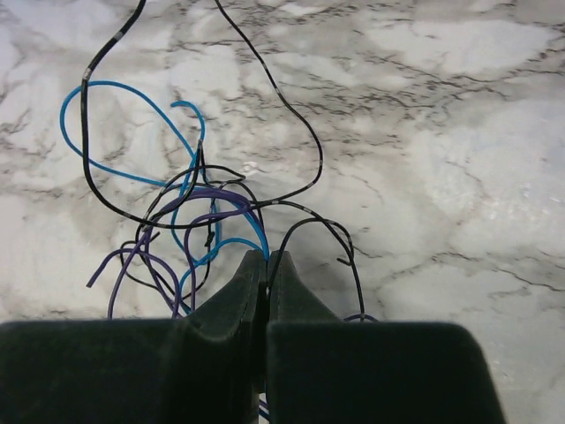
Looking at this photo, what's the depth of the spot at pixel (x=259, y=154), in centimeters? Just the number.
17.7
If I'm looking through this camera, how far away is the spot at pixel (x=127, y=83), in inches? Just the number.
7.9
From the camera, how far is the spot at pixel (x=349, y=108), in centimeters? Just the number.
16.6
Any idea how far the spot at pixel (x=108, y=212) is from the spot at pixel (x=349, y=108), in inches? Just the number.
5.8
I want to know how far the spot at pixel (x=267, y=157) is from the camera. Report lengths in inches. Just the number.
6.9
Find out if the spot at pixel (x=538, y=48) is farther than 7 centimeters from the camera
yes
